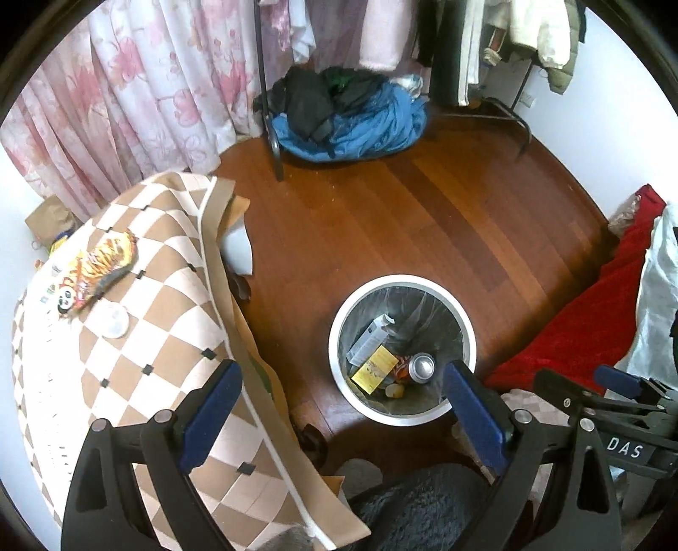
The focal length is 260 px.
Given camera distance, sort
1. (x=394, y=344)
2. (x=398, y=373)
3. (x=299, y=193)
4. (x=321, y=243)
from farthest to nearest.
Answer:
(x=299, y=193)
(x=321, y=243)
(x=394, y=344)
(x=398, y=373)

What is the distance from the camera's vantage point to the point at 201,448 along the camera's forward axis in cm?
6.6

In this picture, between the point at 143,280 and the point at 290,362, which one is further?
the point at 290,362

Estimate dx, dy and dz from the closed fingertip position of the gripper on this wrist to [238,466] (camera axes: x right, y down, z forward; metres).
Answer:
(-0.093, 0.127, 0.052)

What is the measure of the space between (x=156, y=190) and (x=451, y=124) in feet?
4.566

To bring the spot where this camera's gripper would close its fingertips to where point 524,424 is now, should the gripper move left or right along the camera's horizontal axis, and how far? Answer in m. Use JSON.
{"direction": "right", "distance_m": 0.060}

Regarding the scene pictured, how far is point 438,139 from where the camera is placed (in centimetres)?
102.7

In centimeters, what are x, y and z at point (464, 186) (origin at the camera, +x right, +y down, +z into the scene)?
(49.7, -41.1, 90.3)

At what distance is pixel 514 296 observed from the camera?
724 millimetres

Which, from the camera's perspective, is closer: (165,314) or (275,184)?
(165,314)

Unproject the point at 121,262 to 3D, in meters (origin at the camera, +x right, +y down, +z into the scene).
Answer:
(-0.279, -0.032, 0.241)

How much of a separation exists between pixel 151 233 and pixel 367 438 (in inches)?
24.55

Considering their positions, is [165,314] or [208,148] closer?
[165,314]

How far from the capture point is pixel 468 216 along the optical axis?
2.758 ft

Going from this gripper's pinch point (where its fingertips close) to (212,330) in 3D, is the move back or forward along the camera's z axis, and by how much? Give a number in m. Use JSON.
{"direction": "forward", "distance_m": 0.128}

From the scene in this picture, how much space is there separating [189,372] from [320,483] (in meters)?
0.179

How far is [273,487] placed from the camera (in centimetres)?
18.4

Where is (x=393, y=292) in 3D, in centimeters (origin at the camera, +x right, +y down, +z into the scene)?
(9.5, 0.8, 45.8)

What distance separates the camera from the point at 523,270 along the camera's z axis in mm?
764

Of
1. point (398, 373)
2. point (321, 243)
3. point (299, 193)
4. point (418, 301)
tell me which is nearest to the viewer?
point (418, 301)

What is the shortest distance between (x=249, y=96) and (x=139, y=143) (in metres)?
0.491

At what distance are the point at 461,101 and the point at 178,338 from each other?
103.1 centimetres

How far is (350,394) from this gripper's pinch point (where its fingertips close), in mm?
261

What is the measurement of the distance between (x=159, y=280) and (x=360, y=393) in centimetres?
38.9

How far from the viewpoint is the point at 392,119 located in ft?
2.489

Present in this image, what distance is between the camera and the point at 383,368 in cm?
53.9

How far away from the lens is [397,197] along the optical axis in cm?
86.2
